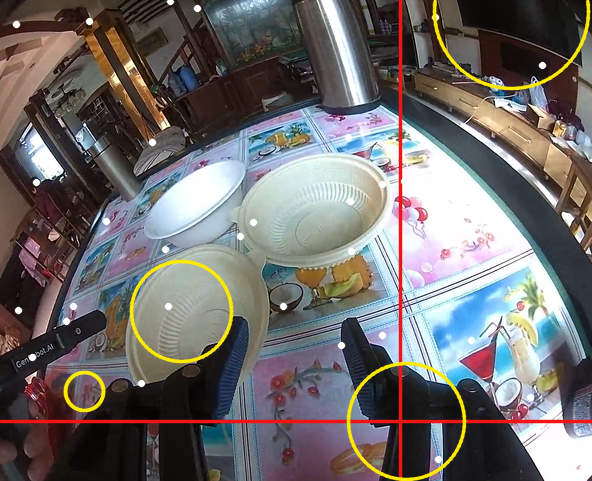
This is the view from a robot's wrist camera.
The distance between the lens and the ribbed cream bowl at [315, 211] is 28 centimetres.
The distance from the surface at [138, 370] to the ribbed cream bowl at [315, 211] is 24 centimetres.
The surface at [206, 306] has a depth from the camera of 22 centimetres.
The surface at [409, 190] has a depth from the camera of 26 centimetres.
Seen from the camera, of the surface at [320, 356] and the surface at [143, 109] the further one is the surface at [143, 109].
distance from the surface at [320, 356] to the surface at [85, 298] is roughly 44 centimetres
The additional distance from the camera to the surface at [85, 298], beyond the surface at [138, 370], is 18 centimetres.
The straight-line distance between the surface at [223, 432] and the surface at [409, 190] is 30 centimetres.
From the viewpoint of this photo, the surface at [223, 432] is 15 centimetres away.
